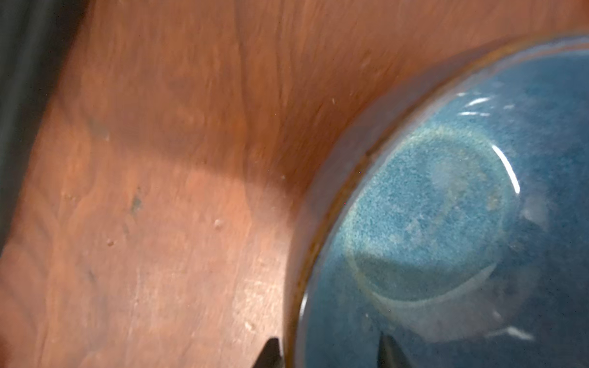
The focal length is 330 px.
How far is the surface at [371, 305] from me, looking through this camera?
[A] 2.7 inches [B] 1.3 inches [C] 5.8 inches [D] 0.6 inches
C
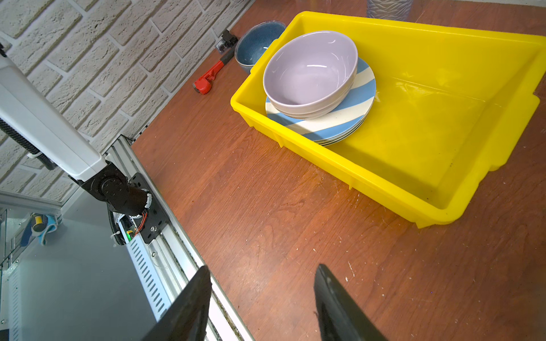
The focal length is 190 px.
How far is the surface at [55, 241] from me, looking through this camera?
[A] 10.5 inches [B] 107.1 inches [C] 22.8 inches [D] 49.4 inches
C
